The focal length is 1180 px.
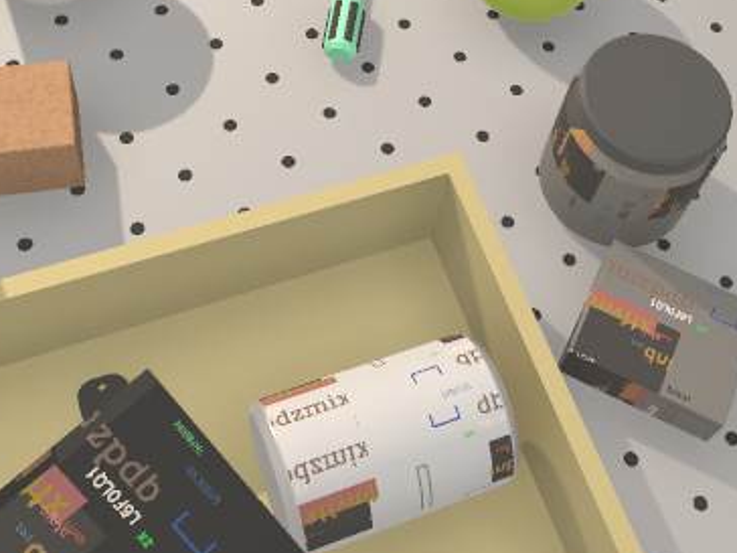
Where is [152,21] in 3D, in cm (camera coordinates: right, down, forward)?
(-12.8, -15.2, 70.5)

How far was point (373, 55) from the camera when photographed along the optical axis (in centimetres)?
70.8

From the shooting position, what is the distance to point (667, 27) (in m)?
0.736

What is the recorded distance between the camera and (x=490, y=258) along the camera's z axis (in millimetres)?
573

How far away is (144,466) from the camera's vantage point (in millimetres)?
444

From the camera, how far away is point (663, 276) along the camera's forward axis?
62.8 centimetres

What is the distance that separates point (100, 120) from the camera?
674 mm

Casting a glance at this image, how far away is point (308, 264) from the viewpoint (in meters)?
0.630

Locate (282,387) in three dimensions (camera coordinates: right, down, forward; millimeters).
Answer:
(-43, 56, 614)

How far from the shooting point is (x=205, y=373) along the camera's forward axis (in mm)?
614

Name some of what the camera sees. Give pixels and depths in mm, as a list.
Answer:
- box (661, 341): 612 mm
- screwdriver (347, 17): 693 mm
